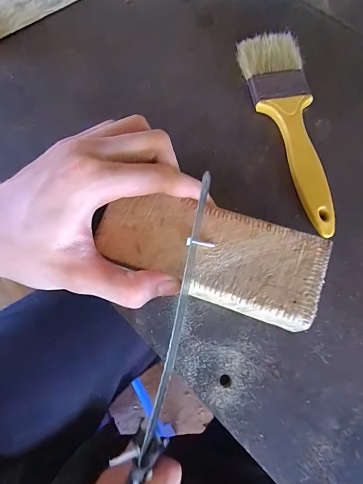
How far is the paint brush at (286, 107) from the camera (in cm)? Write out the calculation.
Edges: (261, 34), (330, 238)
Actual span parallel to the image plane ≈ 16.6 cm
Span in the image = √((330 − 261)² + (238 − 34)²) = 215 px
Focal length ≈ 310 px
Depth = focal length × actual span ÷ span in the image = 310 × 16.6 ÷ 215 = 23.9 cm
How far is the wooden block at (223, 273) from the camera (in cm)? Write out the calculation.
Edges: (102, 215), (322, 289)
Actual span parallel to the image plane ≈ 14.6 cm
Span in the image = √((322 − 102)² + (289 − 215)²) = 232 px
Depth = focal length × actual span ÷ span in the image = 310 × 14.6 ÷ 232 = 19.5 cm
